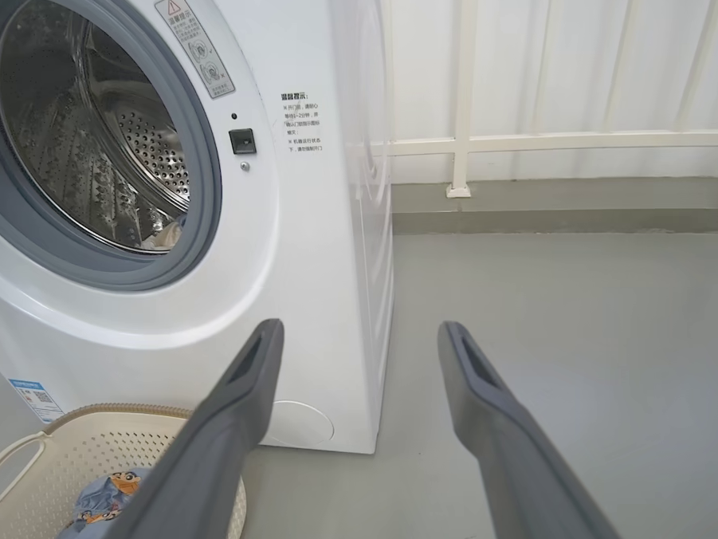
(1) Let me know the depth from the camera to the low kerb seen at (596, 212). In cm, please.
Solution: 105.7 cm.
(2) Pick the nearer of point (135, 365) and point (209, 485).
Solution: Point (209, 485).
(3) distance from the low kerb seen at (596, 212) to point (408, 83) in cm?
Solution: 61.0 cm.
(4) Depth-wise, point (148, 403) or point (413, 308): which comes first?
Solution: Point (148, 403).
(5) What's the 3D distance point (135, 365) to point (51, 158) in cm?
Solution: 28.8 cm.
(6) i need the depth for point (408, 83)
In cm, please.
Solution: 109.3 cm.
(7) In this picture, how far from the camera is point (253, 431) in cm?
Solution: 8.0 cm.
